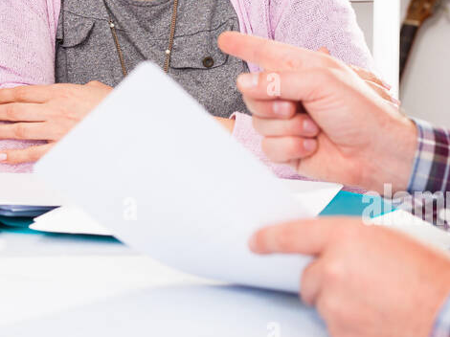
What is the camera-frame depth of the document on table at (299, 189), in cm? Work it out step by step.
Edges: (31, 224), (337, 193)
Real span across the line of sight ≈ 26.2 cm
Apparent span = √((337 − 31)² + (224 − 193)²) = 308 px
Focal length ≈ 1140 px
Depth = focal length × real span ÷ apparent span = 1140 × 26.2 ÷ 308 = 97.0 cm
